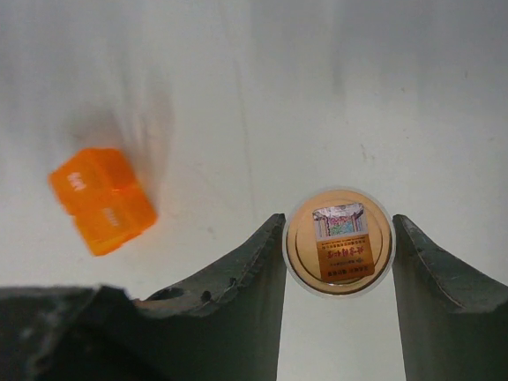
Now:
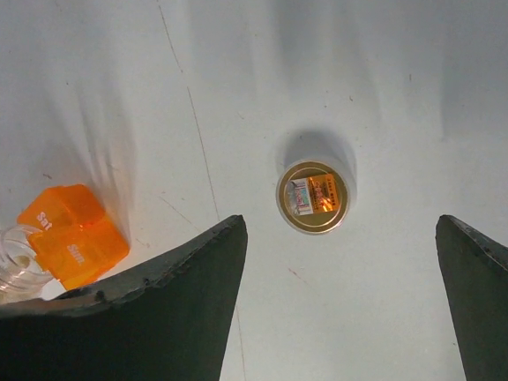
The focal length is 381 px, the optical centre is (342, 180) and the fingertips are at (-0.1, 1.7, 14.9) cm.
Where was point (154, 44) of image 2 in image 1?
[206, 16]
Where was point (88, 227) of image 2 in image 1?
[119, 192]
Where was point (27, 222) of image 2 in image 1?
[59, 181]
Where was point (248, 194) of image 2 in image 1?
[285, 173]
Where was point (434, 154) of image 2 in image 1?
[481, 152]
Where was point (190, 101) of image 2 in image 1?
[237, 77]
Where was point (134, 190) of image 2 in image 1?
[168, 160]
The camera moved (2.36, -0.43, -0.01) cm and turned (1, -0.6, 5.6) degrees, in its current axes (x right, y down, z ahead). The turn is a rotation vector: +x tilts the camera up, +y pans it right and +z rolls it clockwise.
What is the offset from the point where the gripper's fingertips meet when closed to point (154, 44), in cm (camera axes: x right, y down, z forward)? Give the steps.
Same point in image 1: (206, 16)
Lens distortion: small
With the camera's turn undone = (206, 16) rotated by (-1, 0.6, -5.6) degrees = (197, 38)
Parallax in x = 197 - 154 = 43 px
Pixels from centre = 197 - 342 = -145 px
Depth = (focal length × move right - pixels from centre × move ahead) / parallax = (381 × 2.36 - (-145) × (-0.01)) / 43 = (899.16 - 1.45) / 43 = 897.71 / 43 = 20.9 cm
Right of the camera ≈ -10.4 cm
Down from the camera ≈ -7.6 cm
From the fingertips = (right, down, depth) - fingertips = (-10.4, -7.6, 20.9) - (-0.1, 1.7, 14.9) = (-10.3, -9.3, 6.0) cm
Between the fingers? no
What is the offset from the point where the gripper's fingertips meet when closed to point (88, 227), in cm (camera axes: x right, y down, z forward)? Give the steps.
Same point in image 1: (119, 192)
Lens distortion: small
With the camera's turn undone = (119, 192) rotated by (-1, 0.6, -5.6) degrees = (127, 220)
Parallax in x = 127 - 88 = 39 px
Pixels from centre = 127 - 342 = -215 px
Depth = (focal length × move right - pixels from centre × move ahead) / parallax = (381 × 2.36 - (-215) × (-0.01)) / 39 = (899.16 - 2.15) / 39 = 897.01 / 39 = 23.0 cm
Right of the camera ≈ -15.5 cm
Down from the camera ≈ 2.8 cm
From the fingertips = (right, down, depth) - fingertips = (-15.5, 2.8, 23.0) - (-0.1, 1.7, 14.9) = (-15.4, 1.1, 8.1) cm
Between the fingers? no
